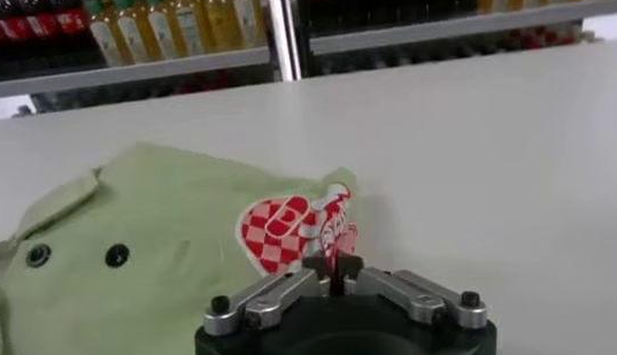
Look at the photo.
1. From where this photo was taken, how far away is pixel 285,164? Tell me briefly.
34.9 cm, roughly.
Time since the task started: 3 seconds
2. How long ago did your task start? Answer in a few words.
3 seconds ago
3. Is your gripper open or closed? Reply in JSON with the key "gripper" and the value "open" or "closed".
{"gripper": "closed"}
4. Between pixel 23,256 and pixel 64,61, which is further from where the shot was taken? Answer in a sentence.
The more distant is pixel 64,61.
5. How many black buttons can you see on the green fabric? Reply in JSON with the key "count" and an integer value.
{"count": 2}
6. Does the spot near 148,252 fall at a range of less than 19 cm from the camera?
no
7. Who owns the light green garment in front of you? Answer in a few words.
I can't tell from the photo.
